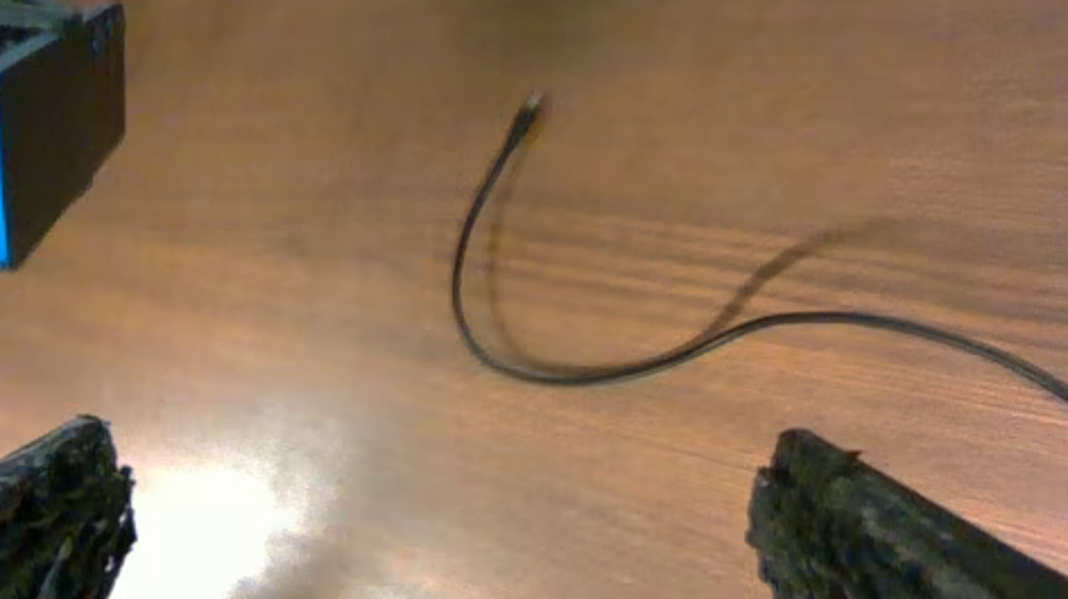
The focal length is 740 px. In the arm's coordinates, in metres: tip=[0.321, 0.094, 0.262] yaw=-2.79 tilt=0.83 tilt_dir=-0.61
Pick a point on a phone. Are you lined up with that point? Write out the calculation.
Phone: pixel (44, 96)
Spot straight below the gripper: (780, 388)
Offset right in the image: about -0.221 m
Offset up in the image: about 0.110 m
Image right, in the arm's axes = (cos(yaw), sin(yaw)) = (cos(-2.79), sin(-2.79)) = (-0.939, -0.344)
Image up, in the arm's axes = (-sin(yaw), cos(yaw)) = (0.344, -0.939)
Move = offset right * image right + offset up * image up = -0.221 * (-0.939, -0.344) + 0.110 * (0.344, -0.939) = (0.245, -0.027) m
Target = tip + move = (0.321, 0.094) + (0.245, -0.027) = (0.566, 0.067) m
Length of the move = sqrt(0.245^2 + (-0.027)^2) = 0.246 m
Lined up (within 0.02 m)? 0.246 >= 0.02, so no
